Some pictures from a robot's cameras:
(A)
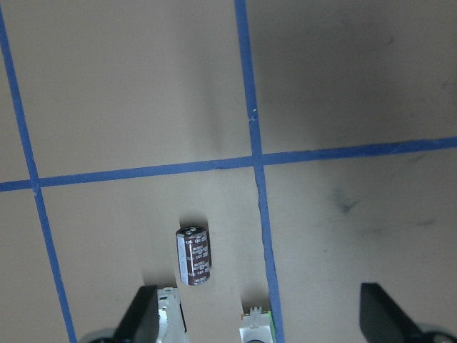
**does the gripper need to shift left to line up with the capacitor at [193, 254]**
Yes

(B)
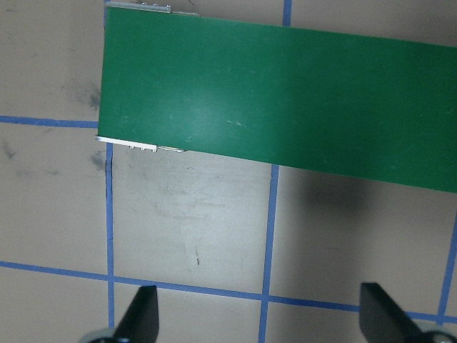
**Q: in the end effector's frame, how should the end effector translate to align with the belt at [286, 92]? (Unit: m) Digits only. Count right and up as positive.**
(0.050, 0.124)

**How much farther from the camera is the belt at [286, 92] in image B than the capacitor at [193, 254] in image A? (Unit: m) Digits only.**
0.055

